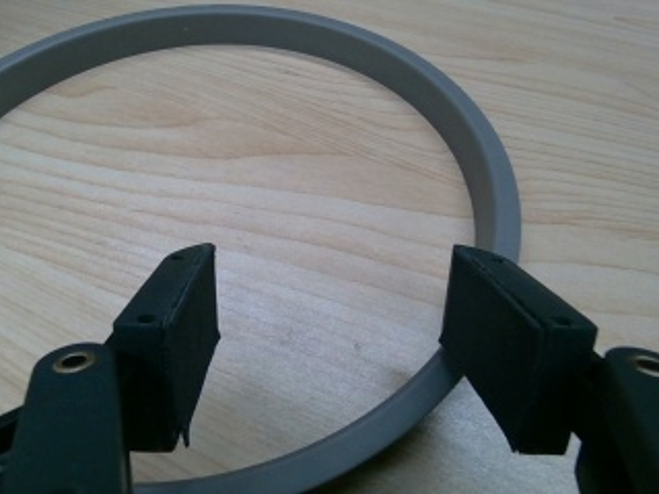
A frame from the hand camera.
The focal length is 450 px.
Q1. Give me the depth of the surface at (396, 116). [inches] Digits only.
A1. 7.3

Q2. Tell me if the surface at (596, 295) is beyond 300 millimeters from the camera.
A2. No.

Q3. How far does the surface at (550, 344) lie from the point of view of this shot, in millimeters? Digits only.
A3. 68

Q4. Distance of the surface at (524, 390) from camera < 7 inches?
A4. Yes.

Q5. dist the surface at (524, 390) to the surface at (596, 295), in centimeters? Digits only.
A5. 8.5

